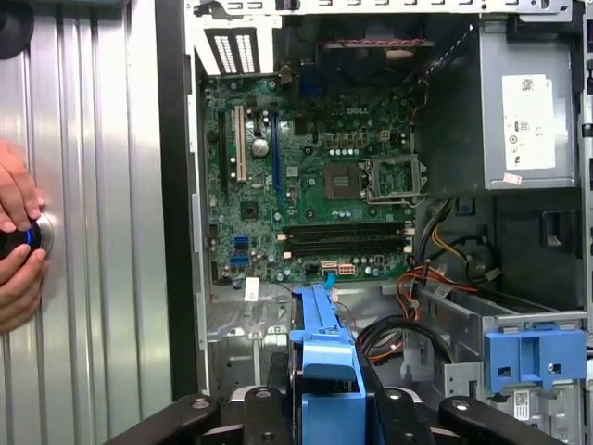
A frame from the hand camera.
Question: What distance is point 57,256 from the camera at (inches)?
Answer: I'd say 17.3 inches.

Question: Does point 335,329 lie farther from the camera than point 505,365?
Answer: Nope

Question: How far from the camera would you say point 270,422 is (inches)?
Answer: Its depth is about 3.7 inches.

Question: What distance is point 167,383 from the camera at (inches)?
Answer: 17.6 inches.

